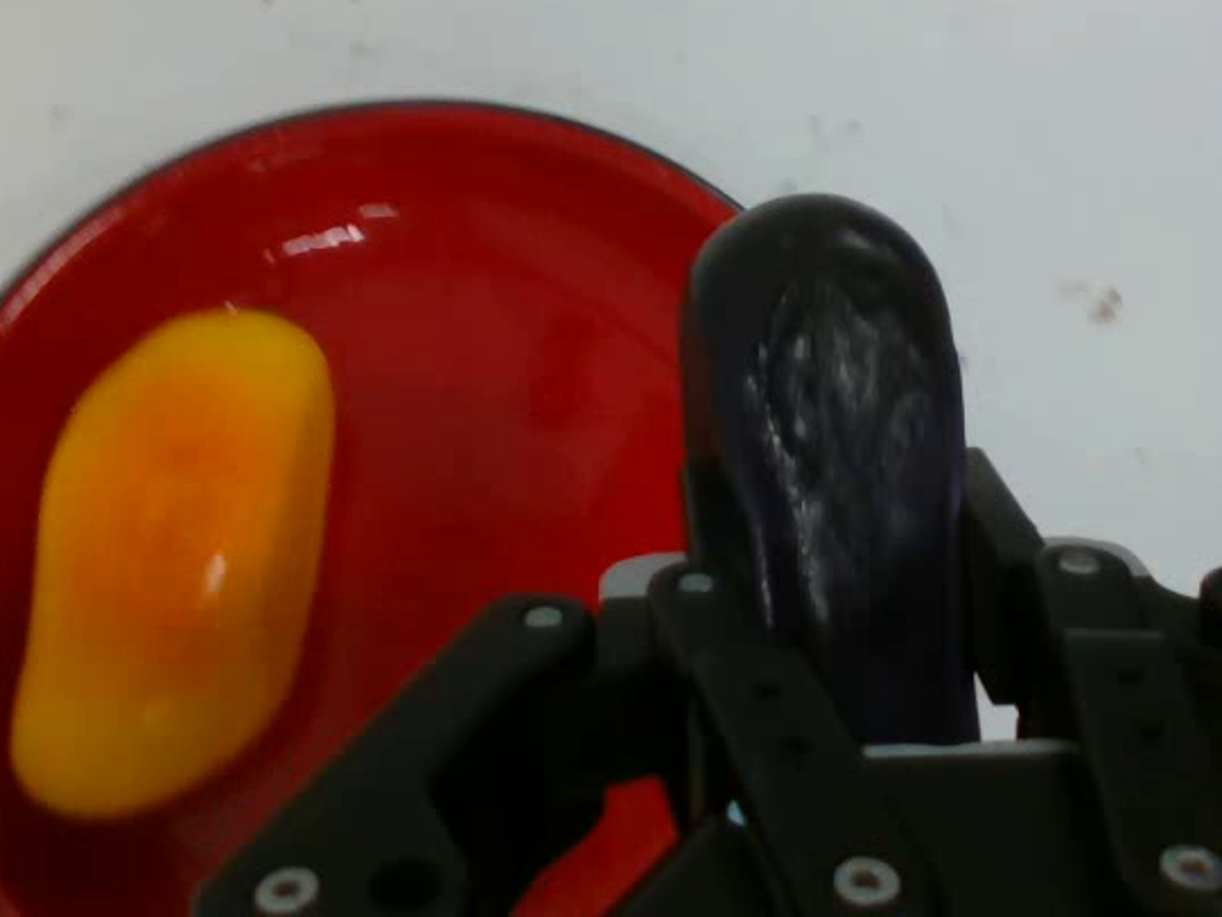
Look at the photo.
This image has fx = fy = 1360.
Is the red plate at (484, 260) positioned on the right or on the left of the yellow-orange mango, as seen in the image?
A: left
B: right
B

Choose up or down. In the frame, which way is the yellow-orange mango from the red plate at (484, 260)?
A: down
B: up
A

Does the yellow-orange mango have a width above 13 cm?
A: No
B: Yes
A

